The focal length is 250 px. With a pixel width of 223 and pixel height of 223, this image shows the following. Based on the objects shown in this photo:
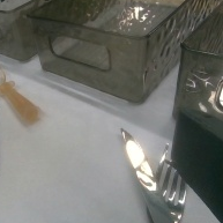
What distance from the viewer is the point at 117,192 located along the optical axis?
19.8 centimetres

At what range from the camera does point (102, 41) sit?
240 mm

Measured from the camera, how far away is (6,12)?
0.976 feet

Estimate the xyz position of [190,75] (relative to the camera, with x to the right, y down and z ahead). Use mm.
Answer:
(61, -29, 214)

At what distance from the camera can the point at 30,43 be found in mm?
337

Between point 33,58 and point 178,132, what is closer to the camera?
point 178,132

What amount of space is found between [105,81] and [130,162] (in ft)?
0.31

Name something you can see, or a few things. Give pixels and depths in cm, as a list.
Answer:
- knife [141,168]: 21.2 cm

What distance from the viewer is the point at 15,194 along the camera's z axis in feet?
0.64

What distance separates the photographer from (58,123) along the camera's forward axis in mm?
254

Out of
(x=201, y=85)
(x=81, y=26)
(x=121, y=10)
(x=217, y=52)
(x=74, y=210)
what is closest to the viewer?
(x=74, y=210)

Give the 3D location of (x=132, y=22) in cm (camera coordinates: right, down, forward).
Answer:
(3.2, -14.4, 41.4)

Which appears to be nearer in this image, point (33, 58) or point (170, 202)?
point (170, 202)

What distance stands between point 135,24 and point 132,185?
285 millimetres

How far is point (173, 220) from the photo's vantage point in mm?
182

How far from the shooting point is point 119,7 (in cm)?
45.0

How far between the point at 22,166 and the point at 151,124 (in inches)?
4.99

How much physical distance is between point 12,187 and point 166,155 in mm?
132
